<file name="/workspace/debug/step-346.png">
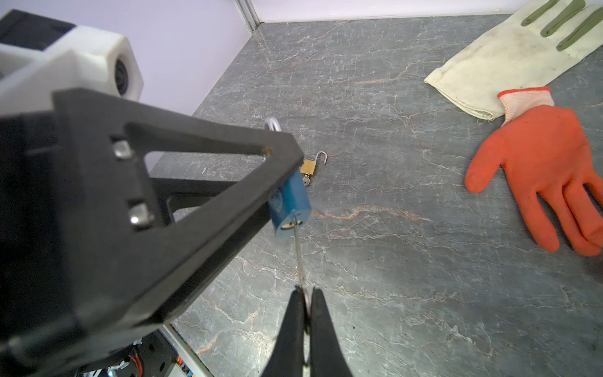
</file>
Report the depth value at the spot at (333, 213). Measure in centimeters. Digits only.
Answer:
32.8
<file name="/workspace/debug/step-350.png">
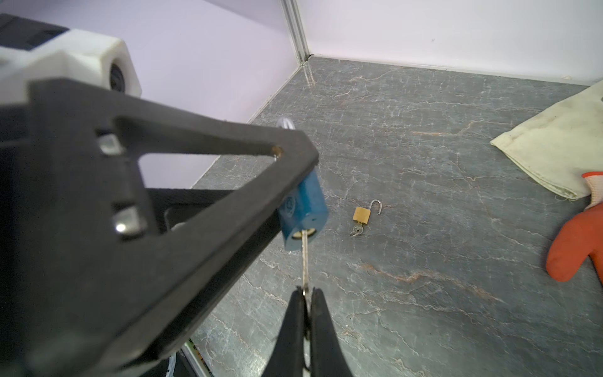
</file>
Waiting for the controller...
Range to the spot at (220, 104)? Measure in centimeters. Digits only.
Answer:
56.2
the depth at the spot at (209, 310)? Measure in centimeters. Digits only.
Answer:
8.7
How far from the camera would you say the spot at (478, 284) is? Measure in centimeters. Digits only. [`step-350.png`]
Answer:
27.4
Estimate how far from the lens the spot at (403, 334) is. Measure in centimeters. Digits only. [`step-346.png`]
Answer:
24.1
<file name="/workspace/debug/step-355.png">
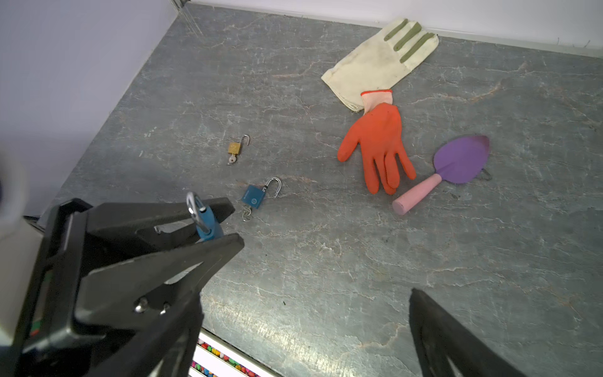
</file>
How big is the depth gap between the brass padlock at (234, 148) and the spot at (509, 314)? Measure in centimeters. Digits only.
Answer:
15.4
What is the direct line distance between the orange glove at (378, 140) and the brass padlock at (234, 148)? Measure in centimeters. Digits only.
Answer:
30.2
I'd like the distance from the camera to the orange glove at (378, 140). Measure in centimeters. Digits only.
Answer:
40.6
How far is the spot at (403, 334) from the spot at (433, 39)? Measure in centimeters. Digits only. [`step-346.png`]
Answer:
48.0
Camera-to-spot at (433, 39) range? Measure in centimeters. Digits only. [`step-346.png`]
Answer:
41.6
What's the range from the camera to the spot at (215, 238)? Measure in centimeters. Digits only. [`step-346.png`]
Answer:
6.7
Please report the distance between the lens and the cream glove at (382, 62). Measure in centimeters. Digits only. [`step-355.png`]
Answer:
47.3
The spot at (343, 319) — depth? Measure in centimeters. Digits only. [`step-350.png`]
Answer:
29.7
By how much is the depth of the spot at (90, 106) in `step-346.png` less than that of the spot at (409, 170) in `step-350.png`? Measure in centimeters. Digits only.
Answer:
32.2
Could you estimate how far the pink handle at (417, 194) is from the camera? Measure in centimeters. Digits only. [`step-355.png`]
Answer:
35.5
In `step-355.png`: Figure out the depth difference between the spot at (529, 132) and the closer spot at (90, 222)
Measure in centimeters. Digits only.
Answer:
26.2
